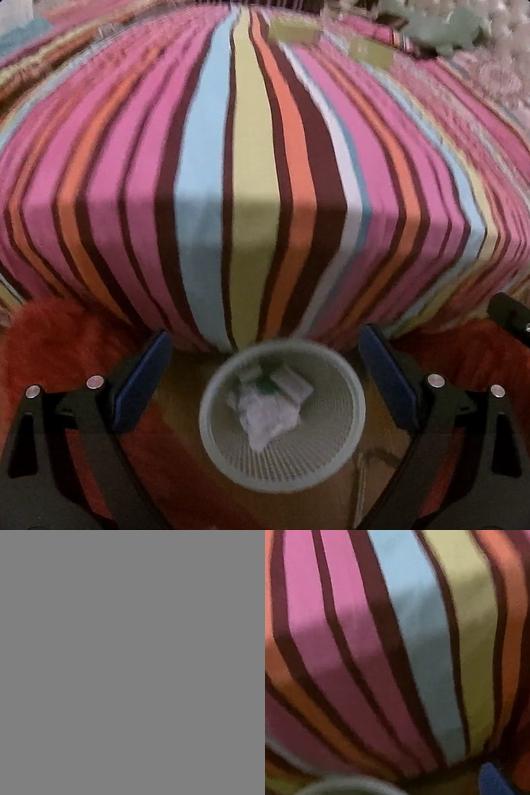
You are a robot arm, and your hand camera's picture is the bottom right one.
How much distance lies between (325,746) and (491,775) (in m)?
0.192

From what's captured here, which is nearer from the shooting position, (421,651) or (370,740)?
(421,651)

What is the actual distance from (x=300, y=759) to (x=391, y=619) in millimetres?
181

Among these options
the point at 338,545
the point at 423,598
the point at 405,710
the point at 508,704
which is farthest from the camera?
the point at 508,704

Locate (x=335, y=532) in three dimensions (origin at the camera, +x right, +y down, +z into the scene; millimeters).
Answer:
(-47, -104, 200)

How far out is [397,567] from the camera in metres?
0.175

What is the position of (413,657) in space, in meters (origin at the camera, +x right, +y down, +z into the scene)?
(0.011, -0.003, 0.189)

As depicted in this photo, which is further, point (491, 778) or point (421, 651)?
point (421, 651)

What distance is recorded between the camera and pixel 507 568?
0.167 metres

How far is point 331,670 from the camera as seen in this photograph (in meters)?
0.181

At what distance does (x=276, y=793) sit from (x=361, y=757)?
0.541 feet

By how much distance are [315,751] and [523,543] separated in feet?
0.841

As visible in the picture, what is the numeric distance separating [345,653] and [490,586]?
104mm

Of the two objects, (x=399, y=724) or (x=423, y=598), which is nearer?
(x=423, y=598)

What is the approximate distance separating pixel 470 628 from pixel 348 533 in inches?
4.56

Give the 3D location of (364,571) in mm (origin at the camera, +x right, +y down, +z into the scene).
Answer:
(-21, -61, 177)

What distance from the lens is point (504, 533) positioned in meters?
0.177

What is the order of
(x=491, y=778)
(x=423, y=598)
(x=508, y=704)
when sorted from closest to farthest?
(x=491, y=778)
(x=423, y=598)
(x=508, y=704)

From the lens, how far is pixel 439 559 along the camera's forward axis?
0.569 feet

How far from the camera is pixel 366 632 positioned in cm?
17.2

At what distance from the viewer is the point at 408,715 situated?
0.241 m

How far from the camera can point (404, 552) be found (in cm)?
17.9

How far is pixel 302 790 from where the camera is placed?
0.332m
